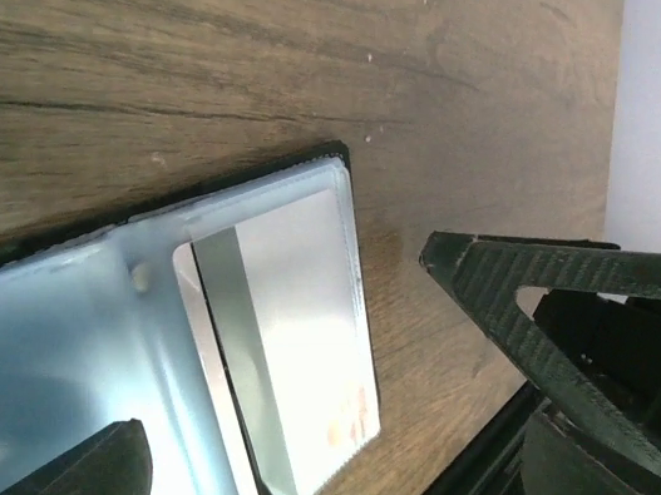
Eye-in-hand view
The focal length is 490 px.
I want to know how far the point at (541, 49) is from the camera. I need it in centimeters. ~30.3 cm
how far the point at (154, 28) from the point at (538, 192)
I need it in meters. ~0.280 m
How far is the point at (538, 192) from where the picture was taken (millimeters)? ~327 mm
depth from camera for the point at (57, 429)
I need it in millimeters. ~91 mm
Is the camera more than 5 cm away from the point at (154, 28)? Yes
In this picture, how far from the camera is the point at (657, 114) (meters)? ~0.504 m
